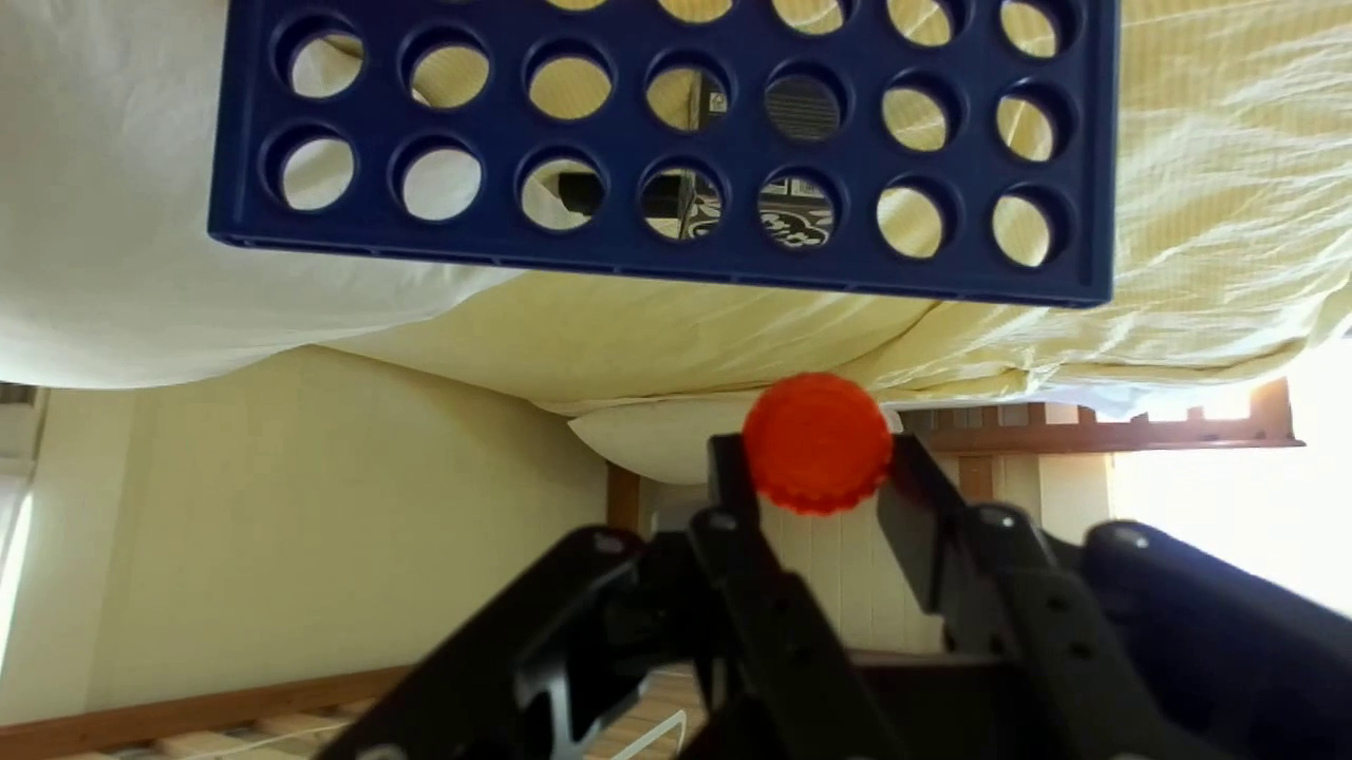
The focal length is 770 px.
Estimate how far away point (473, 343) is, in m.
1.373
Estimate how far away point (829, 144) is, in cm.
23.7
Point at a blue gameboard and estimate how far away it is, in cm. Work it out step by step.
Position in the image: (744, 147)
Edges: (217, 130), (1115, 154)
Size in the image = sqrt((1115 - 217)**2 + (154 - 130)**2) = 898 px
Actual size ~ 26.3 cm
Depth = focal length * actual size / size in the image = 770 * 26.3 / 898 = 22.6 cm
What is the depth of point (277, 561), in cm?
144.0
